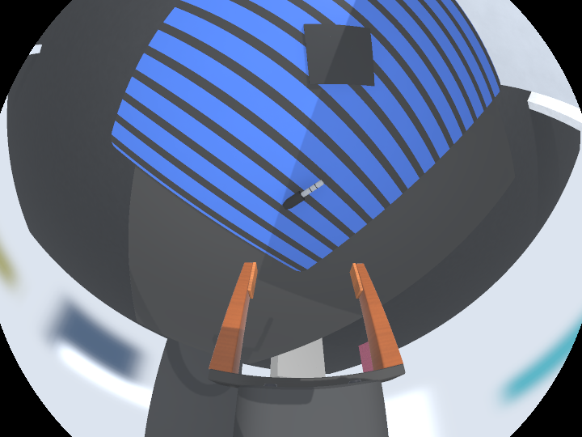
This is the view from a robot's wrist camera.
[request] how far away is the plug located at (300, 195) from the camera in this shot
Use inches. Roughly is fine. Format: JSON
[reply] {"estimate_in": 9}
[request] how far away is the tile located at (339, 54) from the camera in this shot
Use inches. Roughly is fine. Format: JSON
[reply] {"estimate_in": 6}
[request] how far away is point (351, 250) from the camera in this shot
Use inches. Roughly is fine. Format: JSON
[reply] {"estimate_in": 12}
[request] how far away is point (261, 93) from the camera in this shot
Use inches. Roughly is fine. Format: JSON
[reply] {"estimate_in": 7}
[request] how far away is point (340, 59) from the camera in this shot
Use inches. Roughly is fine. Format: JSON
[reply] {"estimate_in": 6}
